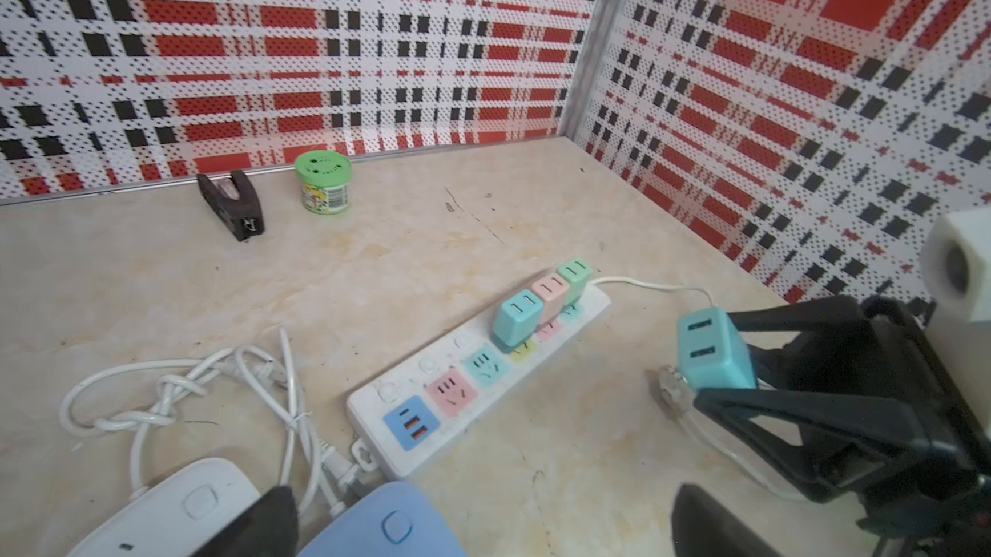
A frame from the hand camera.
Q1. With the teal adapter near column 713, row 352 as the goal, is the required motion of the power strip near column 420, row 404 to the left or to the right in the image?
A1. right

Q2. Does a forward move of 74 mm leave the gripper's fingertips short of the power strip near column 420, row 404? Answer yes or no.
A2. Yes

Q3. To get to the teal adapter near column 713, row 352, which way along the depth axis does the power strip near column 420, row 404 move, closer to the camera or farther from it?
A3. closer

